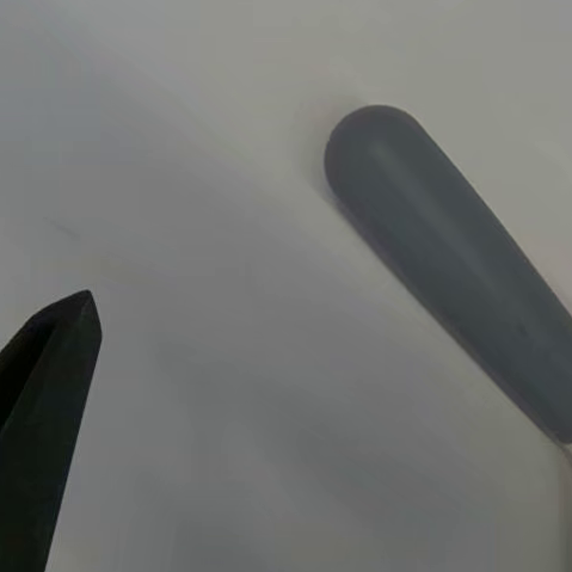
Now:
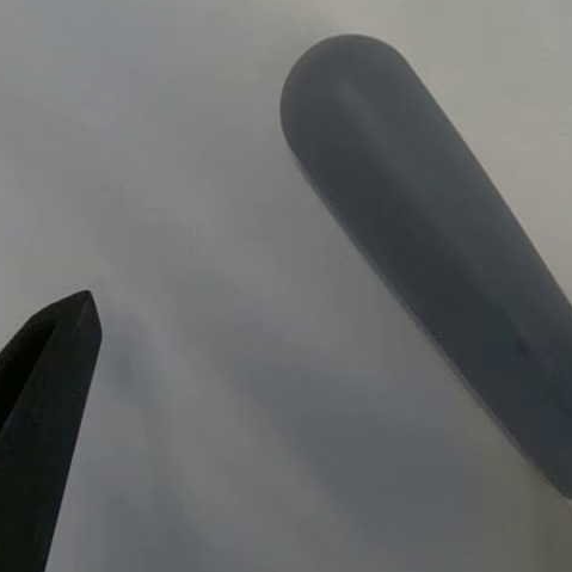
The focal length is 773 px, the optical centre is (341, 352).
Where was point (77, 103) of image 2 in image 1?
[156, 168]
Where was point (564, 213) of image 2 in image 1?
[543, 225]
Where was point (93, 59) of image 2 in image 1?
[167, 133]
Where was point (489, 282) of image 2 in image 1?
[491, 281]
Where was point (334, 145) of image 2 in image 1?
[367, 187]
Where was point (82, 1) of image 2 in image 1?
[155, 89]
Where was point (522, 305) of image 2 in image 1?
[518, 296]
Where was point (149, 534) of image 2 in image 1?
[237, 504]
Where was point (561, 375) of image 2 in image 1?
[552, 347]
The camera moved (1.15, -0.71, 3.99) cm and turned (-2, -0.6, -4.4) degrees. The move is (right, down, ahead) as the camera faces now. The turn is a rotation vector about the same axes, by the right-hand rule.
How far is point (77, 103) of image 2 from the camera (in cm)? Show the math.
In image 1: (156, 168)
Lens distortion: small
With the camera's turn undone = (156, 168) rotated by (2, 0.6, 4.4) degrees = (179, 126)
Parallax in x = 179 − 77 = 102 px
Pixels from centre = 179 − 341 = -162 px
Depth = (focal length × move right − pixels from centre × move ahead) ÷ parallax = (773 × 1.15 − (-162) × 3.99) ÷ 102 = (888.95 − (-646.38)) ÷ 102 = 1535.33 ÷ 102 = 15.1 cm
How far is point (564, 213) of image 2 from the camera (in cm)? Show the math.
In image 1: (543, 225)
Lens distortion: small
With the camera's turn undone = (543, 225) rotated by (2, 0.6, 4.4) degrees = (563, 213)
Parallax in x = 563 − 564 = -1 px, too small to triangulate
Depth ≈ 14.1 cm
